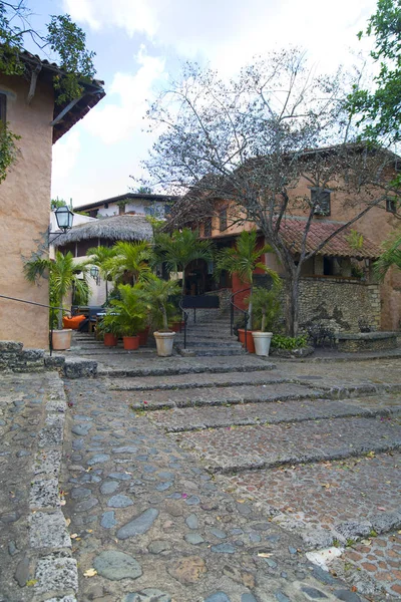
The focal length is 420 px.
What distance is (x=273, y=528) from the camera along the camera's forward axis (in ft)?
9.20

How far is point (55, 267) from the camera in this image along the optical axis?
930 centimetres

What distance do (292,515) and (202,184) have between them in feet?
34.0

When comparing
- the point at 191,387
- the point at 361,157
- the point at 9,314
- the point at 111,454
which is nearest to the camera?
the point at 111,454

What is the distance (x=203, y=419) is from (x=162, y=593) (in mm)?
3274

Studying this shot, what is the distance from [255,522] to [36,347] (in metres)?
7.10

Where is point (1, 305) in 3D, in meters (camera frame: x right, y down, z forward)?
(-4.01, 0.09, 8.43)

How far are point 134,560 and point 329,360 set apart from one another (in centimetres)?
1009

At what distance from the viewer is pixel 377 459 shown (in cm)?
434

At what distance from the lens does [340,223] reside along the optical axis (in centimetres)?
1645

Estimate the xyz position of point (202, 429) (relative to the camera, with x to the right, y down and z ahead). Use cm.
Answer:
(2, 153, 497)

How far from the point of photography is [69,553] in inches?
86.5

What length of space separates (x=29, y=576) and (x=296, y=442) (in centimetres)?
319

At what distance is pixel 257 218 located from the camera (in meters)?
12.5

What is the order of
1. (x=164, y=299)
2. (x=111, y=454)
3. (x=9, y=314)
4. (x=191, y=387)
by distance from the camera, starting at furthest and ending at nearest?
(x=164, y=299) > (x=9, y=314) > (x=191, y=387) > (x=111, y=454)

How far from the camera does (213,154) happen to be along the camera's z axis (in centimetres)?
1164

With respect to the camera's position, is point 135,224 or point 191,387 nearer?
point 191,387

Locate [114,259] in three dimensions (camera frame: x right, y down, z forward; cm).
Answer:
(-266, -129, 1299)

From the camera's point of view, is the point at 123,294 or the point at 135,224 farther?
the point at 135,224

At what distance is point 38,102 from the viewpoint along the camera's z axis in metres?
8.98

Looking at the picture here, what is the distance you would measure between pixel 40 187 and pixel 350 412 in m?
7.46

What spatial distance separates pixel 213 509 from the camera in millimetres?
2994

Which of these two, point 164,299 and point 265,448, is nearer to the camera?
point 265,448
